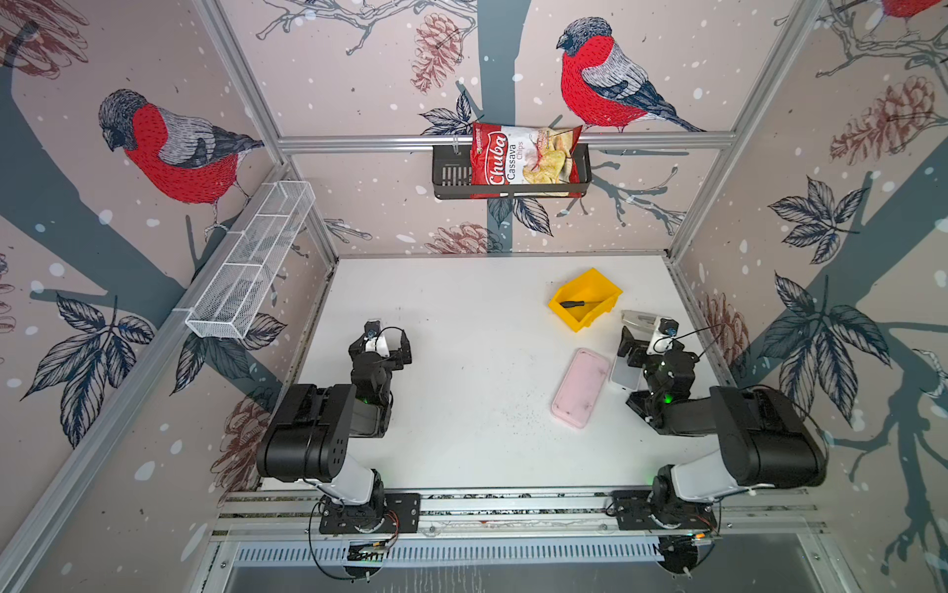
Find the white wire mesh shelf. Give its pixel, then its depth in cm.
(228, 308), 70.8 cm
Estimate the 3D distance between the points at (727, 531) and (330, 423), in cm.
80.5
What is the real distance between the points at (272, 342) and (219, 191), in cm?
39.3
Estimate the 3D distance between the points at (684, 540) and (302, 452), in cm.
74.4
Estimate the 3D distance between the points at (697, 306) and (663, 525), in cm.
67.7
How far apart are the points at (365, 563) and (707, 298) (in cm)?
112.1
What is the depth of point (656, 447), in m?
0.85
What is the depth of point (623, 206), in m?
1.14
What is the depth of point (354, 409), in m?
0.53
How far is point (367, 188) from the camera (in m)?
1.08
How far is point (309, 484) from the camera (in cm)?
50.6
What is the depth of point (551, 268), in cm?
126.7
